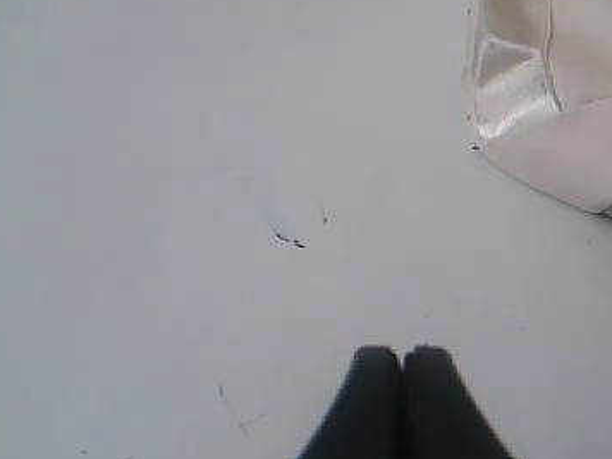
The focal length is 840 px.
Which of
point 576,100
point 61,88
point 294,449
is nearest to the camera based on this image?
point 294,449

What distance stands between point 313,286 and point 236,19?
7.96 inches

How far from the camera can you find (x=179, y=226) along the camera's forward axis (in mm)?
342

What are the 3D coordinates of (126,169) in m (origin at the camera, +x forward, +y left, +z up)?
(0.371, 0.076, 0.026)

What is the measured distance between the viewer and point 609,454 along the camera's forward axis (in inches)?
9.95

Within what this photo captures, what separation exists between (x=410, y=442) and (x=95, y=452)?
199 millimetres

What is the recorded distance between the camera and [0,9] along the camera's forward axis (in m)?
0.48

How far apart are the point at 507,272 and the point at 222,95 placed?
170mm

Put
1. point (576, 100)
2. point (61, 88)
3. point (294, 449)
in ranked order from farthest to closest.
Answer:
1. point (61, 88)
2. point (576, 100)
3. point (294, 449)

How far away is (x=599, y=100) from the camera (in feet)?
1.02

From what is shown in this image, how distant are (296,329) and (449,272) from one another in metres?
0.06

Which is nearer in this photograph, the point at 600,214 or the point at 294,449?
the point at 294,449

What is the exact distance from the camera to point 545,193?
1.104ft

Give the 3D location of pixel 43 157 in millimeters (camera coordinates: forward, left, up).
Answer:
(382, 113, 32)

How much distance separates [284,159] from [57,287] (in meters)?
0.11

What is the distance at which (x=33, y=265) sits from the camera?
1.093 ft

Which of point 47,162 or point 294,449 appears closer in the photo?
point 294,449

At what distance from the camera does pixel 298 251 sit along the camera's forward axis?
32.6 centimetres

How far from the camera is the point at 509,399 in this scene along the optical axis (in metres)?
0.27

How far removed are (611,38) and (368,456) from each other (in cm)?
28.3

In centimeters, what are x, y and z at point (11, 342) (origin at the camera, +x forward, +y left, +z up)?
(30.6, 10.0, -3.8)

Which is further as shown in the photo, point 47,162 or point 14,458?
point 47,162

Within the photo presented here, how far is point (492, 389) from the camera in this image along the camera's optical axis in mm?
273
